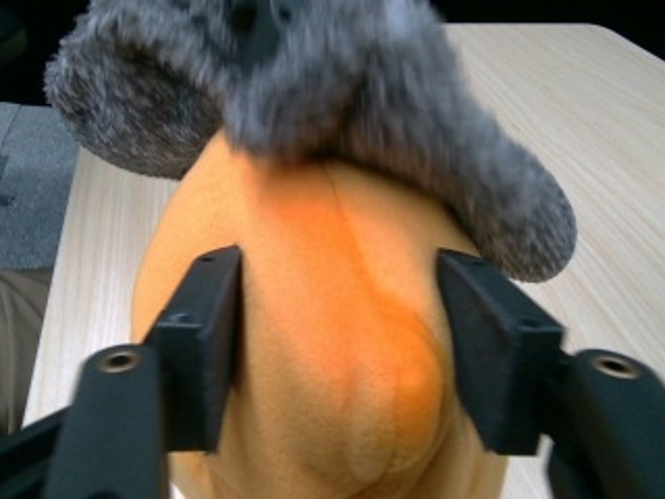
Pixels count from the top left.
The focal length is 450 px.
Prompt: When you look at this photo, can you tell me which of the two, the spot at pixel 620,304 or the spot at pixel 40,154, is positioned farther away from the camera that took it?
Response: The spot at pixel 40,154.

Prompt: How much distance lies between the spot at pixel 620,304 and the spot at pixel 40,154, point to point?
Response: 60.1 inches.

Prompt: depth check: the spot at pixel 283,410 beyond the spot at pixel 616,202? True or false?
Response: False.

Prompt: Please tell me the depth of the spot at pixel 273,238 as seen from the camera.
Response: 3.5 inches.

